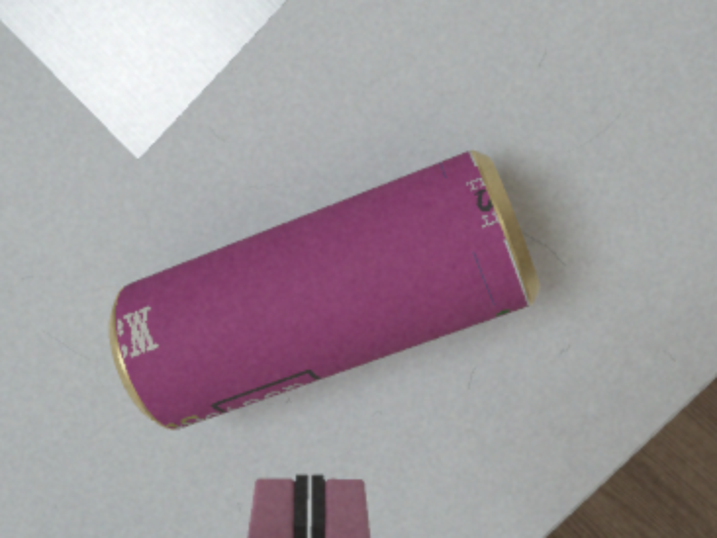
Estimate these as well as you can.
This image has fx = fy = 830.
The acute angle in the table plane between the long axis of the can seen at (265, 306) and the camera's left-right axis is 22°.
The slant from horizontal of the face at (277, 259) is 43°.
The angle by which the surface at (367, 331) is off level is 29°.
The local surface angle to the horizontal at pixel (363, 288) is 2°.
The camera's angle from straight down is 11°.
